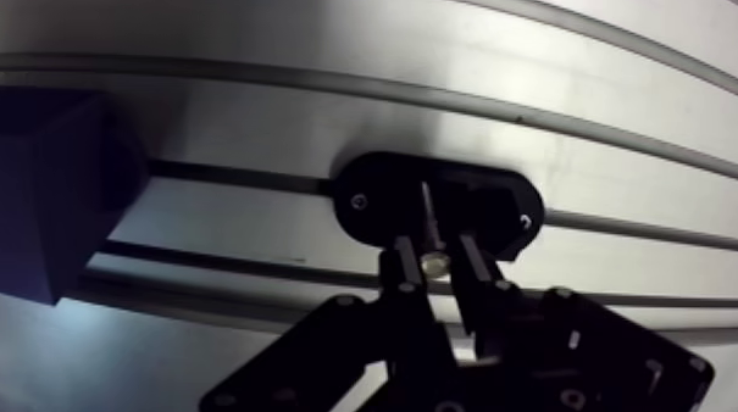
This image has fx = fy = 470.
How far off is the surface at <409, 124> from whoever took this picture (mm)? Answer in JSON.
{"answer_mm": 208}
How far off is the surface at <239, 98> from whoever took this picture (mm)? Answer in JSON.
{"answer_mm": 197}
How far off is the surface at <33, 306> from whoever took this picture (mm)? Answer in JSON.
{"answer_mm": 227}
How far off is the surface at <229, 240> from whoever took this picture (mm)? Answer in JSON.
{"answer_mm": 228}
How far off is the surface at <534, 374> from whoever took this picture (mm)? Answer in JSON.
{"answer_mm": 92}
